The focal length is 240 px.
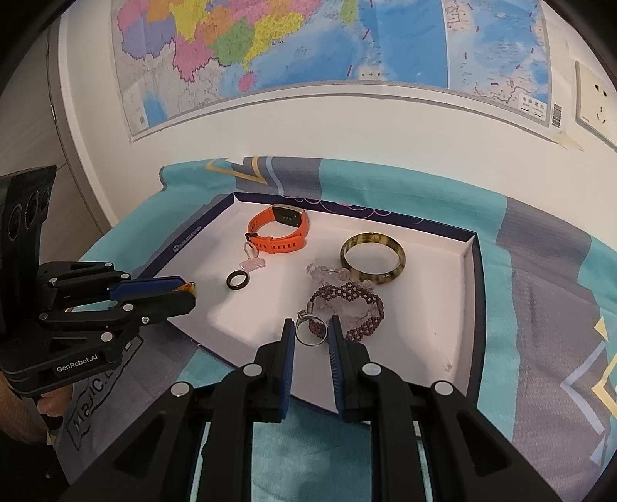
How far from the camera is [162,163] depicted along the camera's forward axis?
494mm

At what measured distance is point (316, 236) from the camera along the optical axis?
0.250m

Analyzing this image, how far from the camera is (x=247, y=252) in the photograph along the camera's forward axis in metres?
0.242

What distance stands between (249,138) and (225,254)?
0.219 metres

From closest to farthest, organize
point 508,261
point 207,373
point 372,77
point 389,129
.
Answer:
point 207,373, point 508,261, point 372,77, point 389,129

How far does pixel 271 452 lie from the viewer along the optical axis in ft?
0.374

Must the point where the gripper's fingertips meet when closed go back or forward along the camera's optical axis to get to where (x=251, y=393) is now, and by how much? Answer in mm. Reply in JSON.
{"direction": "back", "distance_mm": 59}

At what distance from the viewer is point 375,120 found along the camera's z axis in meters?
0.243

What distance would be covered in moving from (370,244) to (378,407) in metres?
0.188

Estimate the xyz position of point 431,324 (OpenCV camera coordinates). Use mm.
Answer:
(95, 44, 163)

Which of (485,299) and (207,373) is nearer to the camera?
(485,299)

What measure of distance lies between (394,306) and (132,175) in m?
0.892

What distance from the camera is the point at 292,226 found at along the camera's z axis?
270 mm

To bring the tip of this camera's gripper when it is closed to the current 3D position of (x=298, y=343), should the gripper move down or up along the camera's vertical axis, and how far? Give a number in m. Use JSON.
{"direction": "down", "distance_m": 0.020}

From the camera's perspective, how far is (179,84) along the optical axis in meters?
0.305

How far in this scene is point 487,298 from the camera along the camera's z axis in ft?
0.547

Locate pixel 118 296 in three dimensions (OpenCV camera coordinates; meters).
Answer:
(-0.133, 0.021, 0.124)

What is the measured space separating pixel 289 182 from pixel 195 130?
0.812 ft

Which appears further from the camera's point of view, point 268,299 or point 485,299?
point 268,299

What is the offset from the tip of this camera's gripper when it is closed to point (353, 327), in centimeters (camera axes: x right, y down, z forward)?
(3.0, 0.6, 3.1)

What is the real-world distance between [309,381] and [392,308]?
0.282ft

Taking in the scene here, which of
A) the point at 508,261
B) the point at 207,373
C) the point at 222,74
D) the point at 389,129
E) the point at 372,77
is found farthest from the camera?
the point at 222,74

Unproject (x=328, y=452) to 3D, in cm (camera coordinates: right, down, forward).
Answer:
(1.2, 11.3, 11.1)

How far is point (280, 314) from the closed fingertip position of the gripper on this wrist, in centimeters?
6.5

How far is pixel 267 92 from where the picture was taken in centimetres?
27.1

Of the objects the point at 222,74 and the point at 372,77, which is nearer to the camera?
the point at 372,77

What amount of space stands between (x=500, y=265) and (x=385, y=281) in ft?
0.431
